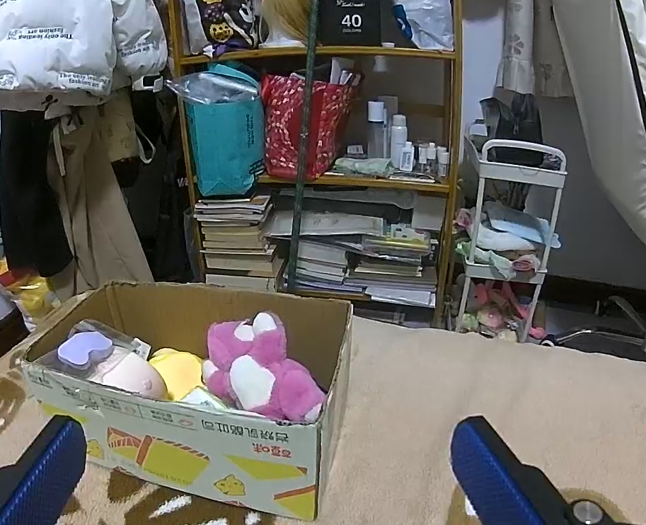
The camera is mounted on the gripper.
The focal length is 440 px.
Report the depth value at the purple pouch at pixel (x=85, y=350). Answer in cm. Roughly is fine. 27 cm
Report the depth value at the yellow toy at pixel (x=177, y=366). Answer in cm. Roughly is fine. 37 cm
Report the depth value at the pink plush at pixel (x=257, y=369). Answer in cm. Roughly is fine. 30 cm
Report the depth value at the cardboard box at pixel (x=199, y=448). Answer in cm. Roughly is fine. 26 cm
